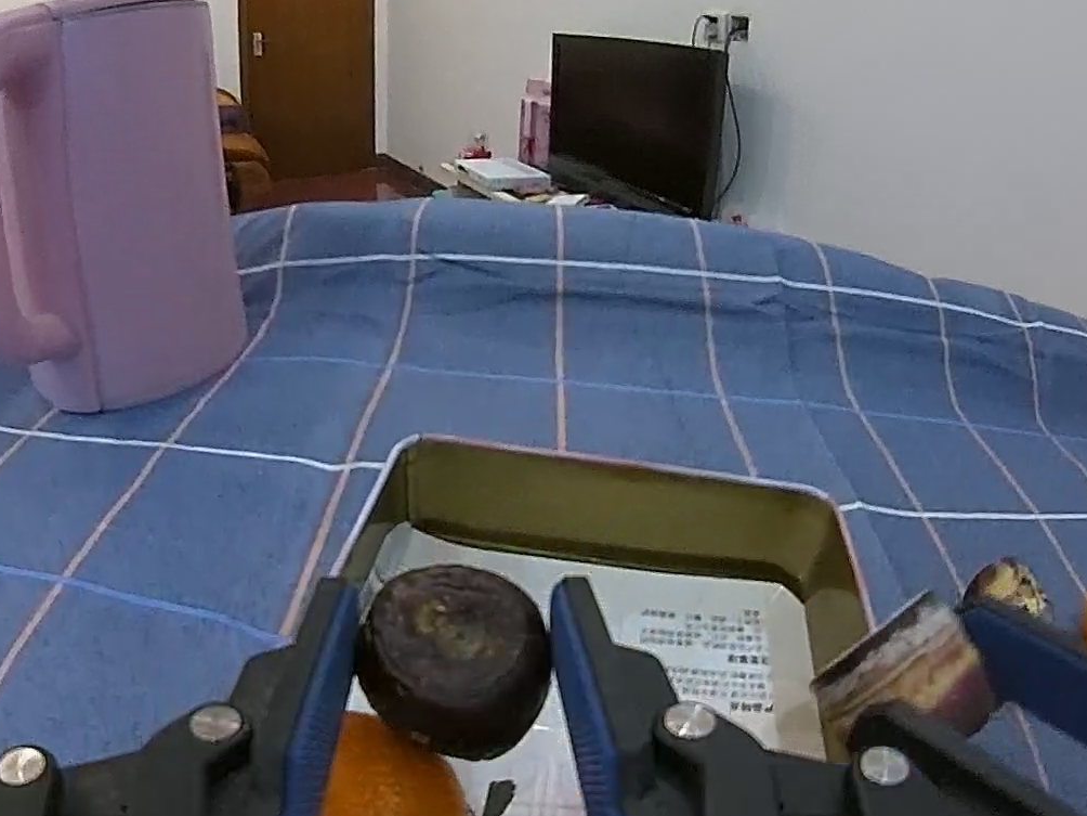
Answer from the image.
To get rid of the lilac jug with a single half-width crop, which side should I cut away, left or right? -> Left
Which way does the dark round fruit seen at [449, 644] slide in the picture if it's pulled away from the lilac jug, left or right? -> Right
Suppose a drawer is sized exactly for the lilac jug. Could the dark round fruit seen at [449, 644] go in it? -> Yes
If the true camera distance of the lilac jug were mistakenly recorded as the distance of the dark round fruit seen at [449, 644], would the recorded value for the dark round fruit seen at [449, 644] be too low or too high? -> Too high
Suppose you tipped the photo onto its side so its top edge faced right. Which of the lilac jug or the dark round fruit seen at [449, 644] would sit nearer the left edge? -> The dark round fruit
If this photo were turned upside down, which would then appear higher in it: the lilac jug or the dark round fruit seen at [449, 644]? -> The dark round fruit
